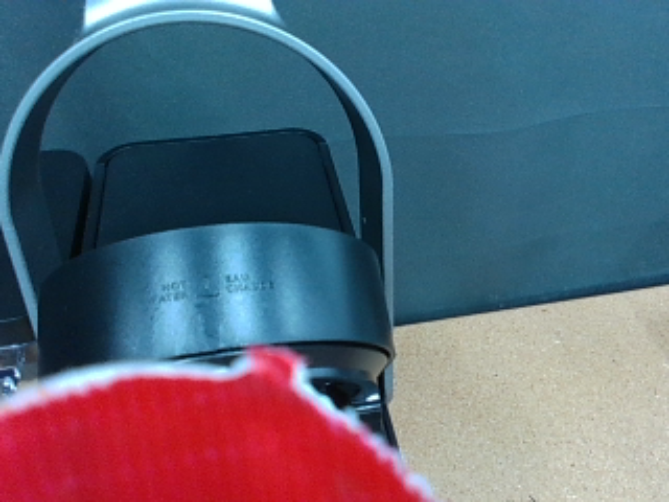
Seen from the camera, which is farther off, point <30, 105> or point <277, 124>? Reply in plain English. The farther one is point <277, 124>.
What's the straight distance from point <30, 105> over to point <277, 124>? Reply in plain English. Around 347 mm.
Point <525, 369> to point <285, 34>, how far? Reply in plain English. It comes to 505 mm.
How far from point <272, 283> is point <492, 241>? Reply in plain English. 507 mm
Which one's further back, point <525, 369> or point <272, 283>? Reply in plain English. Farther: point <525, 369>
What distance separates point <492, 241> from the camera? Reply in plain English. 639 mm or so.
